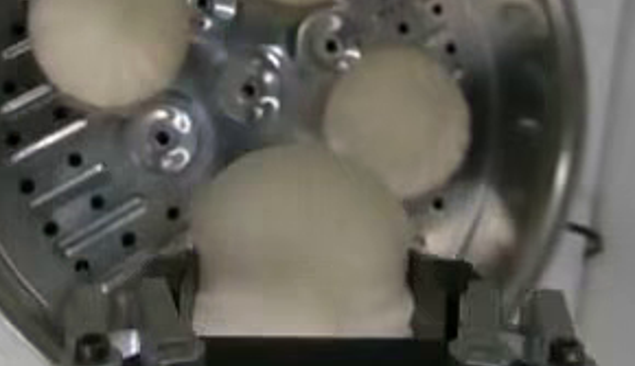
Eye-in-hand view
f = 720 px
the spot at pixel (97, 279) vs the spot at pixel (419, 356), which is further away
Given the spot at pixel (97, 279) and the spot at pixel (419, 356), the farther one from the lens is the spot at pixel (97, 279).
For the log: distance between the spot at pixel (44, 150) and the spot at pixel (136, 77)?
Going straight from the spot at pixel (44, 150) to the spot at pixel (136, 77) covers 6.4 centimeters.
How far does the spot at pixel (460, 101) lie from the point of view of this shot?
The spot at pixel (460, 101) is at a depth of 35.4 centimeters.
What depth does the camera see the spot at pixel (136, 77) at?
The scene depth at the spot at pixel (136, 77) is 30.9 centimeters.
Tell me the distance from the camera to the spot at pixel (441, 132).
The distance from the camera to the spot at pixel (441, 132) comes out to 34.3 centimeters.
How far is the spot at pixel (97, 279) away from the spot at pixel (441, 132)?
The actual distance between the spot at pixel (97, 279) and the spot at pixel (441, 132) is close to 17.6 centimeters.
